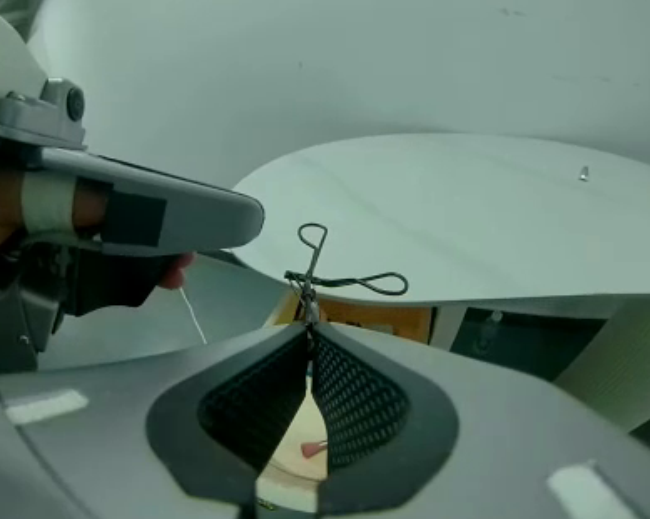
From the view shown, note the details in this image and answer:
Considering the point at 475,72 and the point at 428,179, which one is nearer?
the point at 428,179

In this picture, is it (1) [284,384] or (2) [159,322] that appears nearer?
(1) [284,384]

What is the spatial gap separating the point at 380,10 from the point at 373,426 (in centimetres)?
76.5

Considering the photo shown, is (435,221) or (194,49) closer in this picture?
(435,221)

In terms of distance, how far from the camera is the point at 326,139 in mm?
735

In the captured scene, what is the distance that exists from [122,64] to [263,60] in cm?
91.1

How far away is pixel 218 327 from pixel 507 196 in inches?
43.42

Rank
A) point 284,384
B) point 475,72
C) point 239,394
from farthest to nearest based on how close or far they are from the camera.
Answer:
point 475,72, point 284,384, point 239,394

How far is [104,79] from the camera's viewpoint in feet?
2.987

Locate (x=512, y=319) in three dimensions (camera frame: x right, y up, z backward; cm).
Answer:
(78.3, -28.5, -95.1)

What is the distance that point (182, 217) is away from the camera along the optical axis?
94 mm

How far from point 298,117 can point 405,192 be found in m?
0.541

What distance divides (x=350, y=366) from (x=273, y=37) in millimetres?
855

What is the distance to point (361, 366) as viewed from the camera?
0.083m

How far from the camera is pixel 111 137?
3.961 ft

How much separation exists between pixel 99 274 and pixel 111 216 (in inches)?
2.23

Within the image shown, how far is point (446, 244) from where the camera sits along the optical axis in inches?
10.51

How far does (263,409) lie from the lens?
86 millimetres

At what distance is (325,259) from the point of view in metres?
0.275

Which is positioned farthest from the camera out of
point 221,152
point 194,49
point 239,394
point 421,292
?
point 221,152

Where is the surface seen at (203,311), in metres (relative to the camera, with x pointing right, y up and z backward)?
(-0.559, -0.256, -1.120)

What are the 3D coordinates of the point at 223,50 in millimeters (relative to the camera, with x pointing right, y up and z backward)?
(-354, 696, -633)

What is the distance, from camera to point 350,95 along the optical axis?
2.026 feet
